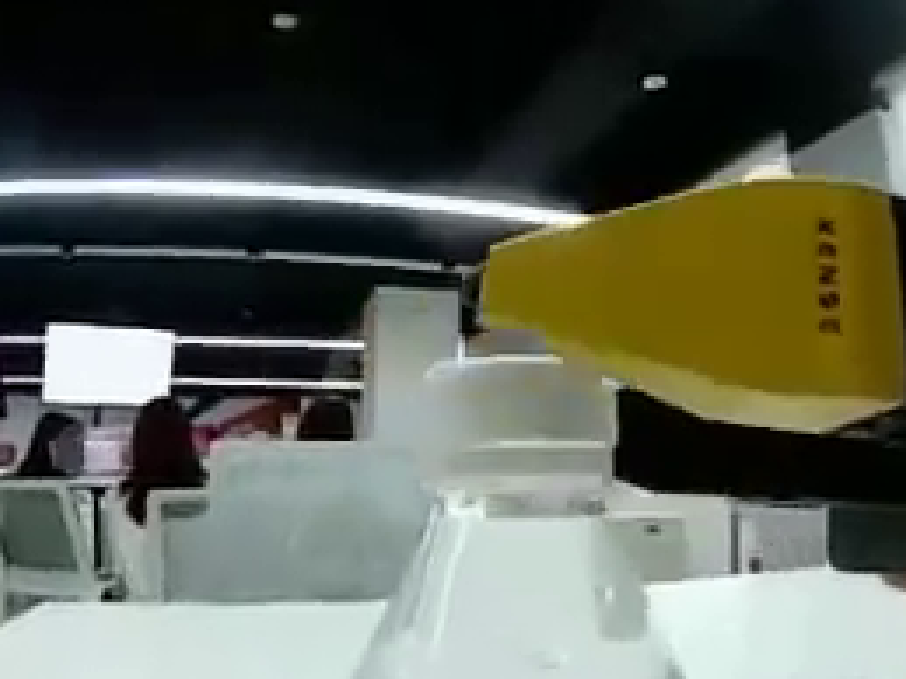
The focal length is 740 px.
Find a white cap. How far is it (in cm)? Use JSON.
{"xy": [519, 418], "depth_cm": 10.8}
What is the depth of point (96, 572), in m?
2.133
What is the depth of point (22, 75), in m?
2.970
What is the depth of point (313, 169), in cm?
457.3
